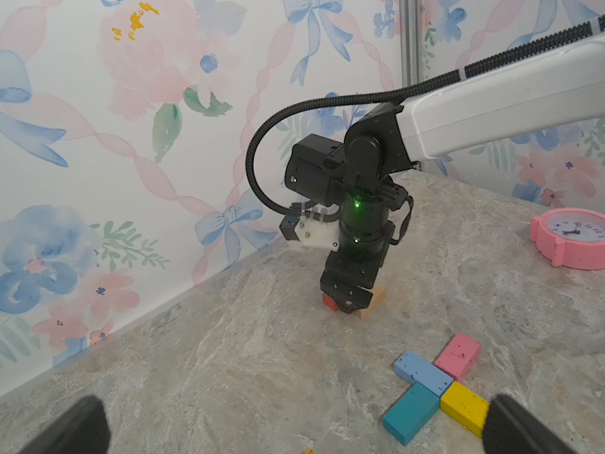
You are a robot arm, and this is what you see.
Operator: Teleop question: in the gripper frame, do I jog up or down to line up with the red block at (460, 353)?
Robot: down
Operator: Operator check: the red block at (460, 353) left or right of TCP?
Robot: right
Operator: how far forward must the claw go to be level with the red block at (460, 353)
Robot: ~27.0 centimetres
